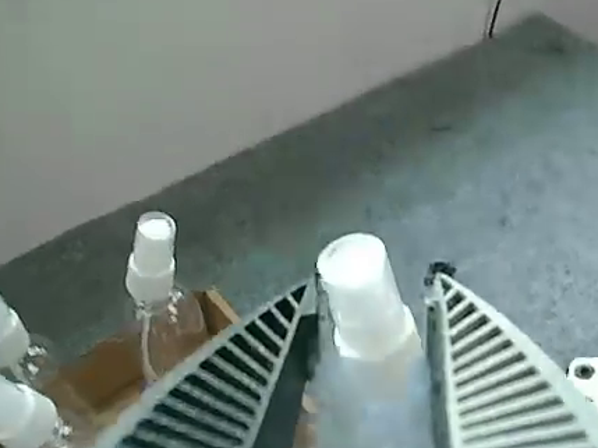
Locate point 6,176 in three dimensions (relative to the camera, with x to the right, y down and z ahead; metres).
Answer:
(-0.214, -0.035, 0.478)

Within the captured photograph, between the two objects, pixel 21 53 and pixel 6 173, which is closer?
pixel 21 53

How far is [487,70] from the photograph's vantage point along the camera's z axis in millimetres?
658

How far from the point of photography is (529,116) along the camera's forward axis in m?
0.59

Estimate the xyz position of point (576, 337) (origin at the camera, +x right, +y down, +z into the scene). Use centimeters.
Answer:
(18.1, 7.4, 40.4)

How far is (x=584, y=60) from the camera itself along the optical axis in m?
0.65

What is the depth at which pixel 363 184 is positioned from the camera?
21.29 inches

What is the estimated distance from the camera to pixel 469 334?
10.7cm

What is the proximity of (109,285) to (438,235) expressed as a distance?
252 millimetres

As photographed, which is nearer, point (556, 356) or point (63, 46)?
point (556, 356)

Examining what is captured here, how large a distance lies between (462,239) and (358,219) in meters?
0.08

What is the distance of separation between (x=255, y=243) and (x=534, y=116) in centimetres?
29.8

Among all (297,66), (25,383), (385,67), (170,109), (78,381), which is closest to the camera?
(25,383)

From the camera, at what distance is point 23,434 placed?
25.9 centimetres

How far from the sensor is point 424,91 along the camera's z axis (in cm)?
64.0

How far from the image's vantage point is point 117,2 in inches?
17.89

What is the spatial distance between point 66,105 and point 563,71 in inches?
19.06

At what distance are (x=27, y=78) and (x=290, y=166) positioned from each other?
223mm

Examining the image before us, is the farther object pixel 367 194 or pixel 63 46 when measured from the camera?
pixel 367 194

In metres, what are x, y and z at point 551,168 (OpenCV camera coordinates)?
(0.218, -0.048, 0.530)

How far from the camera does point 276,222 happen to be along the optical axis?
516mm

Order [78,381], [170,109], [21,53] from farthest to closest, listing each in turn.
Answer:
[170,109], [21,53], [78,381]

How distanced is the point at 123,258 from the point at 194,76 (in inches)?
6.24
